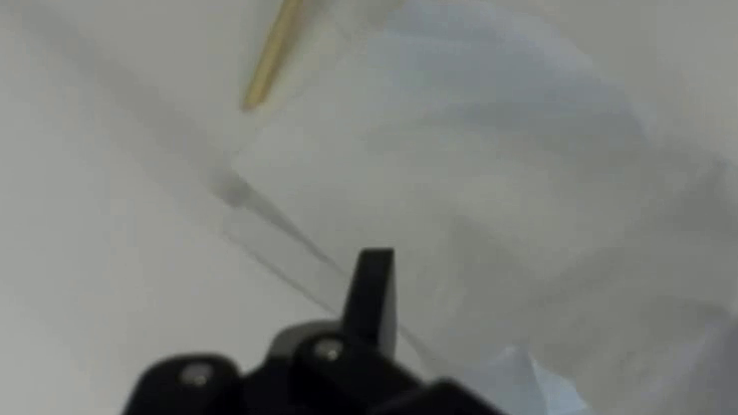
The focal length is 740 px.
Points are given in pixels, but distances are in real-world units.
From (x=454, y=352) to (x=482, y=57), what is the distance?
0.092 meters

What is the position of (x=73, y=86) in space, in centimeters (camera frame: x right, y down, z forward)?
(-8.3, -3.4, 22.0)

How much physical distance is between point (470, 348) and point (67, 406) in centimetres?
11.1

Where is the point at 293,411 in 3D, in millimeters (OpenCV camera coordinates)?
(-11, 31, 114)

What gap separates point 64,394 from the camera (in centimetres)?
20.9

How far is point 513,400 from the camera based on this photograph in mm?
217

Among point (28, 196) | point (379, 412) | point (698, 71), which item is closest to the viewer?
point (379, 412)

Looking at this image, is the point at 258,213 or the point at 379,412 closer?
the point at 379,412

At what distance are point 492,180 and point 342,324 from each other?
110mm

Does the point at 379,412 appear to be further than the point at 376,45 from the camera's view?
No

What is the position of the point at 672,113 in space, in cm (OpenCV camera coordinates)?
(10.0, -3.1, 23.4)

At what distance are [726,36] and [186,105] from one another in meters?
0.178

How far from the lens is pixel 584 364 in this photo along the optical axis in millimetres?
221

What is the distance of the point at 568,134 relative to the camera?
230 millimetres

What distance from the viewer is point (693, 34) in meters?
0.238

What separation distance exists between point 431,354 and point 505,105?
81mm

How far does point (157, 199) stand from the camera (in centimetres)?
21.7

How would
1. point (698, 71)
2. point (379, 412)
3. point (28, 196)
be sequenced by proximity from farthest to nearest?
point (698, 71) → point (28, 196) → point (379, 412)

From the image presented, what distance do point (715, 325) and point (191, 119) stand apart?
174 mm

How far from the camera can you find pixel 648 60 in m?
0.236

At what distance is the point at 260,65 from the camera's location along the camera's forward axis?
0.729 ft

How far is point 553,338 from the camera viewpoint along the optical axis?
0.221 metres
